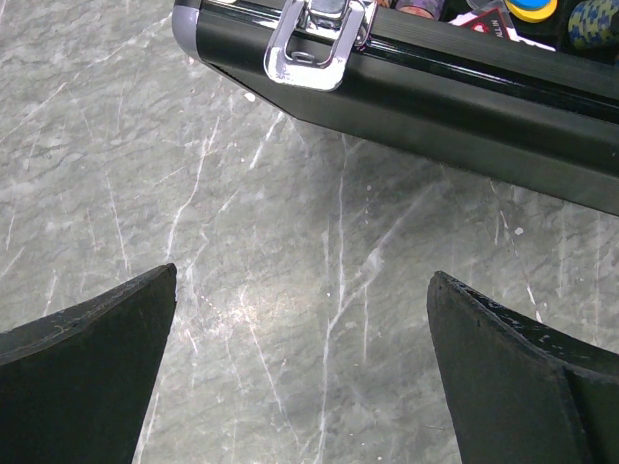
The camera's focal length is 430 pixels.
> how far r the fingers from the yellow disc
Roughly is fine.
roughly 37 centimeters
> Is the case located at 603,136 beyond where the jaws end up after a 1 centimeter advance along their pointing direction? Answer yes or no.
Yes.
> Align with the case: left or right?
The case? right.
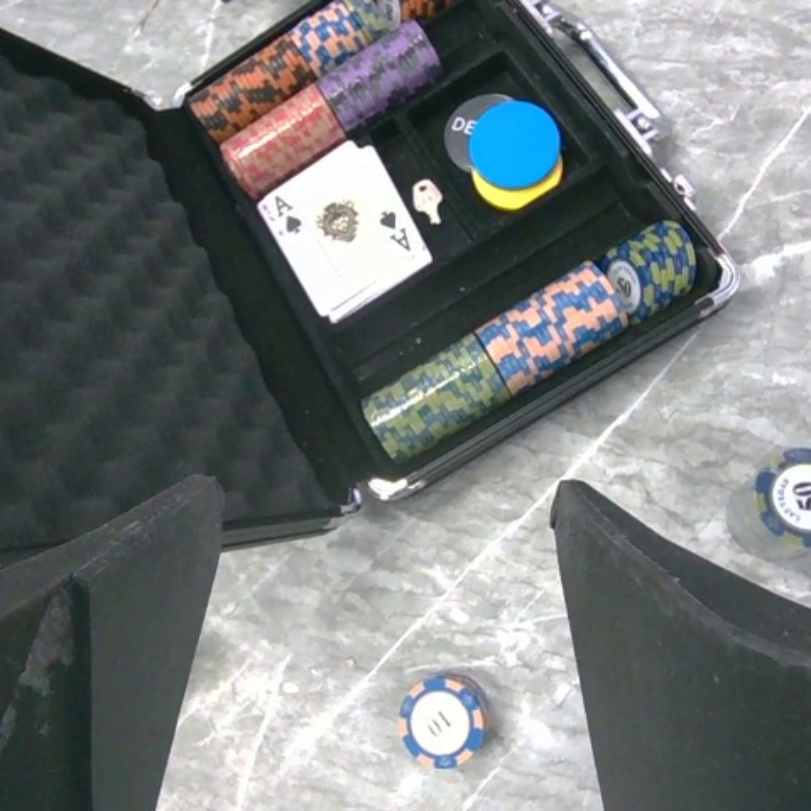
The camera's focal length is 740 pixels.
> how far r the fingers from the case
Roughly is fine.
roughly 21 centimeters
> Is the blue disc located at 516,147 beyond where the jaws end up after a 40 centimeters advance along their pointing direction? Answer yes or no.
No.
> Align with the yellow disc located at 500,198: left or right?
The yellow disc located at 500,198? right.
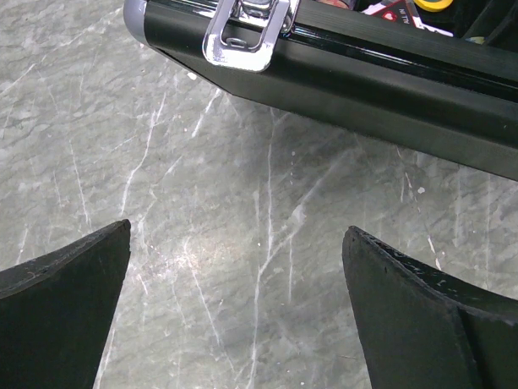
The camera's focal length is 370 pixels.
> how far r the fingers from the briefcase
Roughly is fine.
roughly 10 centimeters
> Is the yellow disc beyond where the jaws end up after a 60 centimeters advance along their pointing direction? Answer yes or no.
No.
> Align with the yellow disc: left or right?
The yellow disc? right.
